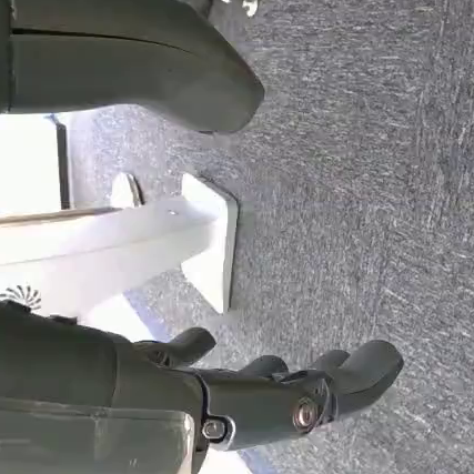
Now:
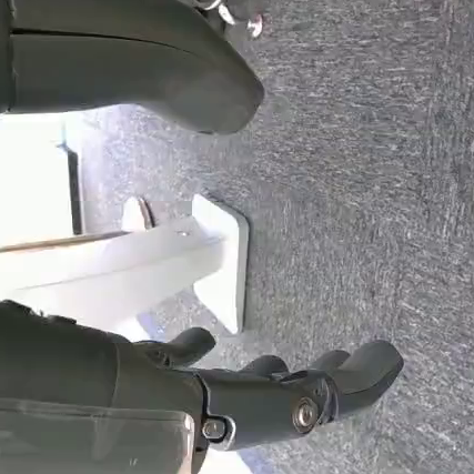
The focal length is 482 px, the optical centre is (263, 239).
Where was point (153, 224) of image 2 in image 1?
[142, 201]
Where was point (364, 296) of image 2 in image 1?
[349, 282]
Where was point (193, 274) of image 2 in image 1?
[181, 253]
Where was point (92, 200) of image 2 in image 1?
[81, 174]
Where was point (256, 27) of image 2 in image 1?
[252, 6]
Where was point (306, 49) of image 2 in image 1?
[301, 32]
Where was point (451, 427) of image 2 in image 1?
[426, 411]
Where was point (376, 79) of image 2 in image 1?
[369, 66]
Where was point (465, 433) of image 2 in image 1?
[440, 417]
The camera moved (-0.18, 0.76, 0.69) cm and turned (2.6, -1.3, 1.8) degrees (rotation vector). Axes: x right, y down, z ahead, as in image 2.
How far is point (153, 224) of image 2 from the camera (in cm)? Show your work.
Same point in image 1: (142, 201)
Lens distortion: small
Corrected for the turn = (142, 201) rotated by (-2.6, 1.3, -1.8) degrees = (153, 227)
Shift in y = 227 - 224 = 3 px, too small to triangulate
Depth by eye ≈ 151.4 cm
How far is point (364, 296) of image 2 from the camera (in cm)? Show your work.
Same point in image 1: (349, 282)
Lens distortion: small
Corrected for the turn = (349, 282) rotated by (-2.6, 1.3, -1.8) degrees = (362, 301)
Shift in y = 301 - 296 = 5 px, too small to triangulate
Depth by eye ≈ 73.6 cm
